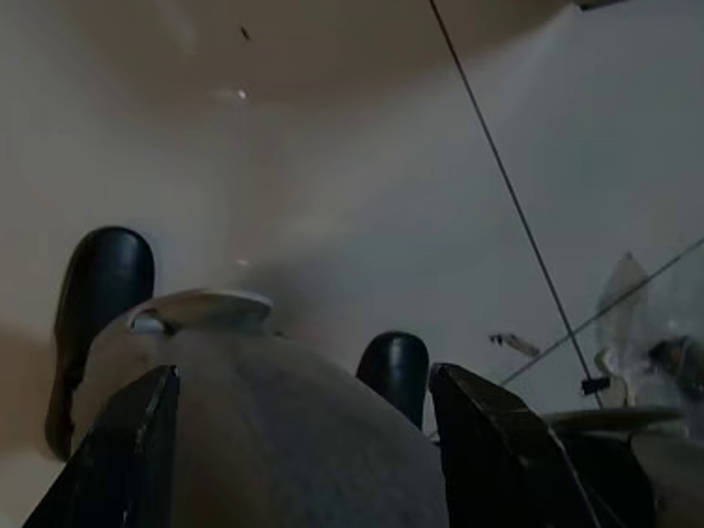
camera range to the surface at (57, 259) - 24 inches
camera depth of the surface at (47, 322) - 24 inches
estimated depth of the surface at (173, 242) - 25 inches
